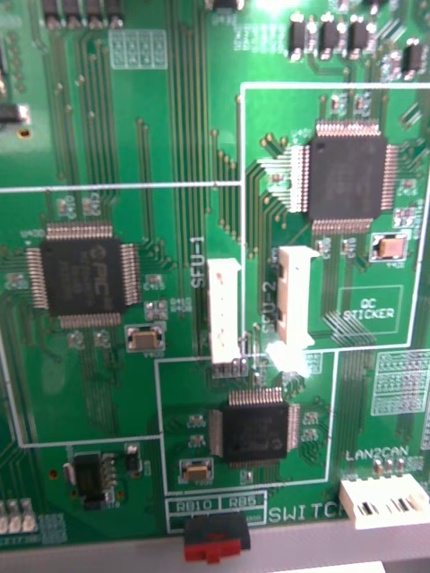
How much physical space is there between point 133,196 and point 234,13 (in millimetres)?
24

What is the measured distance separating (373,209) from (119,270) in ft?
0.11

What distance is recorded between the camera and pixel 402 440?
57 millimetres

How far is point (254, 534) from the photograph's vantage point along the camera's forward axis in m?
0.06

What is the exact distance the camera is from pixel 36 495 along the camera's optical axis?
0.177ft

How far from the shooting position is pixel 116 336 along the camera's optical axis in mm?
48

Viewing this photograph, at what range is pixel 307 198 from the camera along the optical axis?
0.147ft

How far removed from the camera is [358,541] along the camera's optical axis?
62 millimetres

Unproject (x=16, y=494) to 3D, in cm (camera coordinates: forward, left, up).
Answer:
(5.4, 3.0, -3.2)

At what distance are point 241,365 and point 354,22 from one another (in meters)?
0.04

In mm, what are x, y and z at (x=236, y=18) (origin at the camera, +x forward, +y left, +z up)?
(39, -3, 31)

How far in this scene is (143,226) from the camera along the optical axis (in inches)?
1.76

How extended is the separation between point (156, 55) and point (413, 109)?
32mm

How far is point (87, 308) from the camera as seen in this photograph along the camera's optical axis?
0.05 metres

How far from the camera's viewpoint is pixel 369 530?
61 mm

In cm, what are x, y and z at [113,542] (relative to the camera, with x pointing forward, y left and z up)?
(5.8, 1.6, -4.2)

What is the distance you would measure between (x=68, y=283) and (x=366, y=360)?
0.04 meters

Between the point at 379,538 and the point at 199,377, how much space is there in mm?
46
